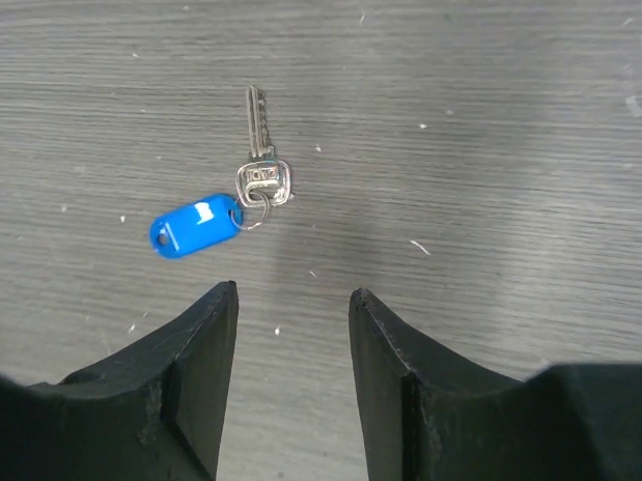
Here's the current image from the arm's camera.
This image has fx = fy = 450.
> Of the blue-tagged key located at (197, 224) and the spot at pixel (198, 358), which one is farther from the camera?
The blue-tagged key located at (197, 224)
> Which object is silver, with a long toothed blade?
A key.
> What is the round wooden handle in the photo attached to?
There's no round wooden handle in view.
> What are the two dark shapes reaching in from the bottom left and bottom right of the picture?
They are the black fingers of a gripper.
